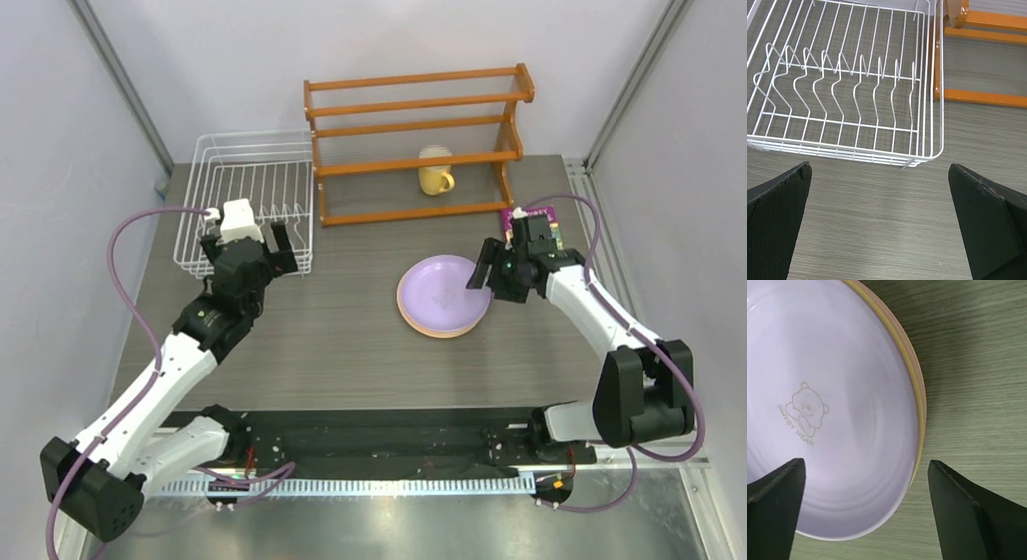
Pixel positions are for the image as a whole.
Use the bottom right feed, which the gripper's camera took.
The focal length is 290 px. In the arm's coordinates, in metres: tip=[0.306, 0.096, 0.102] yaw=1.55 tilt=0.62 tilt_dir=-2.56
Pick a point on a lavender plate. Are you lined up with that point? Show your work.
Lavender plate: pixel (811, 386)
Spot straight below the gripper: (907, 415)
Error right in the image ≈ -0.073 m
Error up in the image ≈ 0.020 m
Image right, in the arm's axes = (cos(yaw), sin(yaw)) = (cos(1.55), sin(1.55)) = (0.021, 1.000)
Image up, in the arm's axes = (-sin(yaw), cos(yaw)) = (-1.000, 0.021)
Move = error right * image right + error up * image up = -0.073 * (0.021, 1.000) + 0.020 * (-1.000, 0.021) = (-0.022, -0.073) m
Target = tip + move = (0.306, 0.096) + (-0.022, -0.073) = (0.284, 0.023) m
Distance to move = sqrt((-0.022)^2 + (-0.073)^2) = 0.076 m
Lined up (within 0.02 m)? 0.076 >= 0.02, so no
